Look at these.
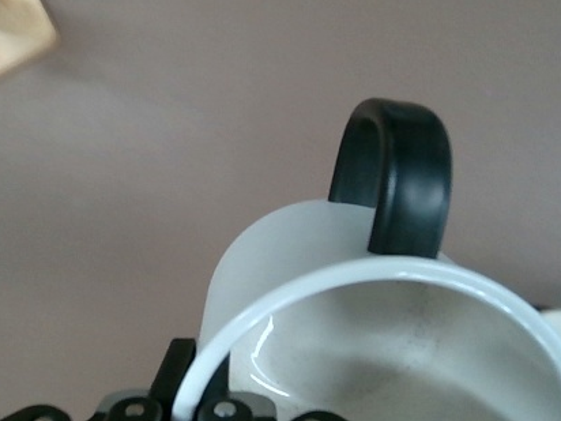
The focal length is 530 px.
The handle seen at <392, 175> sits 12 cm from the camera.
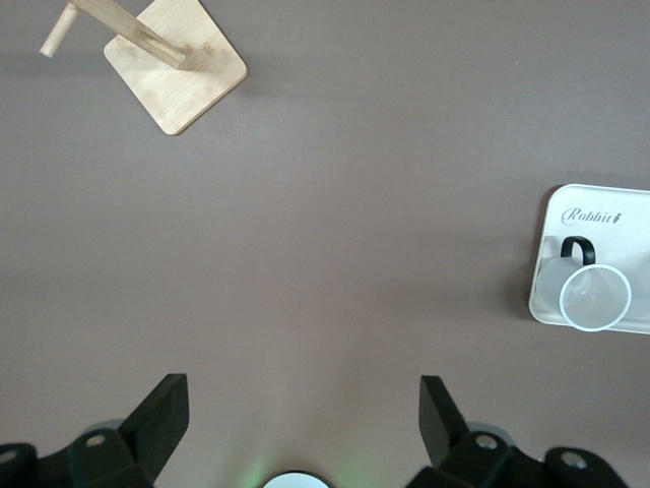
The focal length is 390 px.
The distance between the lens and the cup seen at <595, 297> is 61 cm.
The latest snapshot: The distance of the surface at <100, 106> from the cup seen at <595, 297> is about 83 cm.
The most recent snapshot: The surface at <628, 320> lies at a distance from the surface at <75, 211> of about 91 cm.
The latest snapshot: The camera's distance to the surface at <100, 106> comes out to 60 cm.
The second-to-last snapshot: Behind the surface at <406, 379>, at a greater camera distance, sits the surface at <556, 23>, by 27 cm.
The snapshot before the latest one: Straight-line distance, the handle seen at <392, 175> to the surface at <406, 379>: 11 cm.
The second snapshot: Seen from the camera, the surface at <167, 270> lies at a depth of 65 cm.
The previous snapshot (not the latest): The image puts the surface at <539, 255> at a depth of 48 cm.
